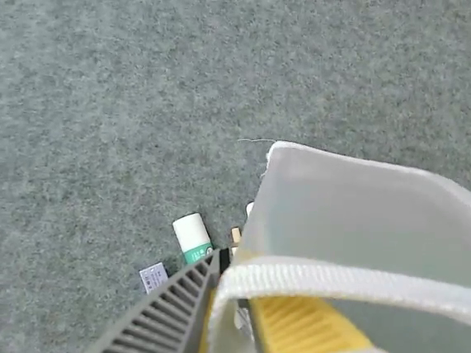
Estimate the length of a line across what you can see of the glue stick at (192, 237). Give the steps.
True size ≈ 2.0 cm
Opposite edges: (179, 243), (207, 232)
Apparent size = √((207 - 179)² + (243 - 232)²) = 30 px
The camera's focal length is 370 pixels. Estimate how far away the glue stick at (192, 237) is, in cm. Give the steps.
Distance = focal length · true size / apparent size = 370 · 2.0 / 30 = 24.7 cm
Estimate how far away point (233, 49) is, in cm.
30.0
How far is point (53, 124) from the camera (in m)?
0.26
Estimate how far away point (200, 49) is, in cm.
29.4
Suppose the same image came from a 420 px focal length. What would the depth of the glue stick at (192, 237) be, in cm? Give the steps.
Distance = focal length · true size / apparent size = 420 · 2.0 / 30 = 28.0 cm
